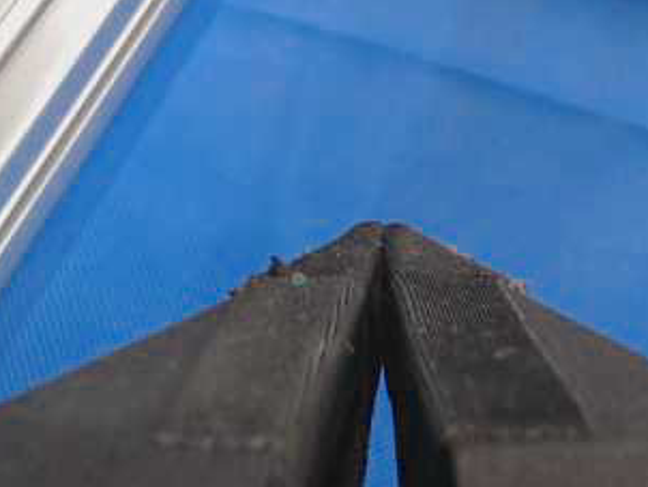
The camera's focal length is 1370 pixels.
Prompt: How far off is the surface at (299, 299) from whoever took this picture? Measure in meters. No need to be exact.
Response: 0.12 m

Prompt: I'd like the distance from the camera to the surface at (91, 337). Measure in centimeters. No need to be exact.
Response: 26 cm

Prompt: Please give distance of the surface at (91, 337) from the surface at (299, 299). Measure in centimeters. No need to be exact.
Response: 15 cm

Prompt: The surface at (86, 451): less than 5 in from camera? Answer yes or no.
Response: yes

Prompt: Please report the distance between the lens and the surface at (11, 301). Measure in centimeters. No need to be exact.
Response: 27 cm

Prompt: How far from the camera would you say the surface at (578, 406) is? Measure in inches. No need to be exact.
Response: 3 in

